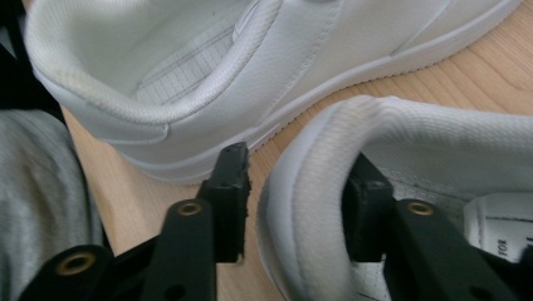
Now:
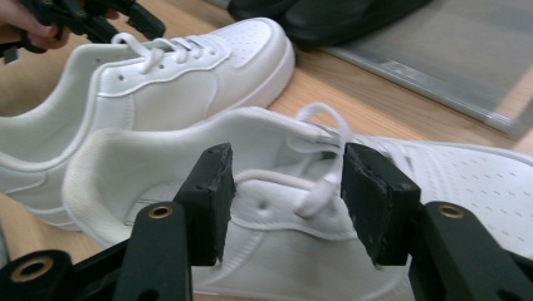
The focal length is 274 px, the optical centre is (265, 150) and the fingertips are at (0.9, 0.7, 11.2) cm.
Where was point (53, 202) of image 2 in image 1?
[167, 158]
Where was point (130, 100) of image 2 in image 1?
[335, 11]
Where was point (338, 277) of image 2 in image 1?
out of view
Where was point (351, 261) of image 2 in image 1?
out of view
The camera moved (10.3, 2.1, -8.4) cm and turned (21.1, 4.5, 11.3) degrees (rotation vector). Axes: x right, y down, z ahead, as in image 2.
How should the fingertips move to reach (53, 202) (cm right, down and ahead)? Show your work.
In image 1: (167, 158)
Lens distortion: small
Without the rotation = (167, 158) rotated by (-21.1, -4.5, -11.3) degrees = (145, 292)
Parallax in x = 145 - 53 = 92 px
Pixels from centre = 145 - 265 = -120 px
Depth = (focal length × move right - pixels from centre × move ahead) / parallax = (274 × 10.3 - (-120) × (-8.4)) / 92 = (2822.2 - 1008) / 92 = 1814.2 / 92 = 19.7 cm
Right of the camera ≈ -15.4 cm
Down from the camera ≈ 3.8 cm
From the fingertips = (right, down, depth) - fingertips = (-15.4, 3.8, 19.7) - (0.9, 0.7, 11.2) = (-16.3, 3.1, 8.5) cm
Between the fingers? no
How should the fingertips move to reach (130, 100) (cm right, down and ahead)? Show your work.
In image 1: (335, 11)
Lens distortion: small
Without the rotation = (335, 11) rotated by (-21.1, -4.5, -11.3) degrees = (290, 115)
Parallax in x = 290 - 130 = 160 px
Pixels from centre = 290 - 265 = 25 px
Depth = (focal length × move right - pixels from centre × move ahead) / parallax = (274 × 10.3 - 25 × (-8.4)) / 160 = (2822.2 - (-210)) / 160 = 3032.2 / 160 = 19.0 cm
Right of the camera = (x - centre x) × depth / focal length = (130 - 265) × 19.0 / 274 = -9.4 cm
Down from the camera = (y - centre y) × depth / focal length = (100 - 150) × 19.0 / 274 = -3.5 cm
From the fingertips = (right, down, depth) - fingertips = (-9.4, -3.5, 19.0) - (0.9, 0.7, 11.2) = (-10.3, -4.2, 7.8) cm
Between the fingers? no
